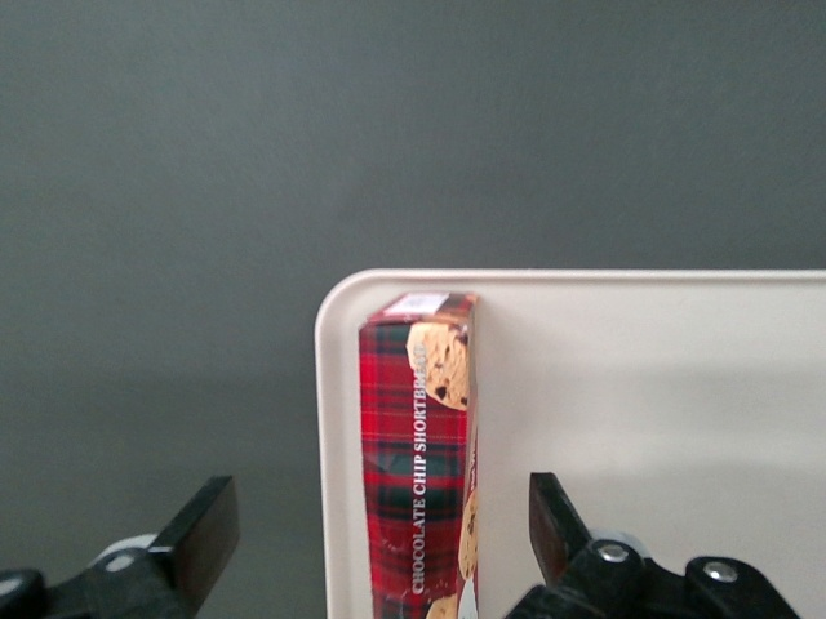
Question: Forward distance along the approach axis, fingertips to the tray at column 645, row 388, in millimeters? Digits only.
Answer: 70

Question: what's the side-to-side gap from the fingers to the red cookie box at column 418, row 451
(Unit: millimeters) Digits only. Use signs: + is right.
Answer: 13

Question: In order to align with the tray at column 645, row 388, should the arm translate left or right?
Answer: right

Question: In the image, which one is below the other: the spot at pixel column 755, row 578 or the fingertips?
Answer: the spot at pixel column 755, row 578

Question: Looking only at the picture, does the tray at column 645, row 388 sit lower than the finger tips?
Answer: no

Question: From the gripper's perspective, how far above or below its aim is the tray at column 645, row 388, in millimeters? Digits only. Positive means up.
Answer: 7

